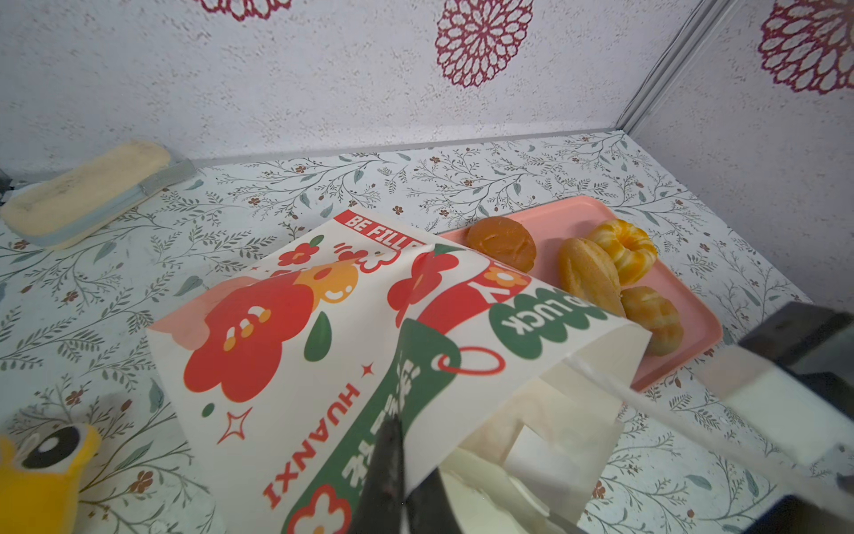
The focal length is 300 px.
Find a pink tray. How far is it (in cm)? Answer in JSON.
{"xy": [688, 343], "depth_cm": 39.8}
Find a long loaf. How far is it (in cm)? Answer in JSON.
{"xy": [590, 277], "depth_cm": 37.3}
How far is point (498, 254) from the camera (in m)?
0.39
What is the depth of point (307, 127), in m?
0.52
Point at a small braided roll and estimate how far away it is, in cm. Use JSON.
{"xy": [654, 318], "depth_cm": 35.9}
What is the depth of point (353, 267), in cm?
18.7
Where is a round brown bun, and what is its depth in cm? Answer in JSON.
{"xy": [501, 243], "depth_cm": 39.3}
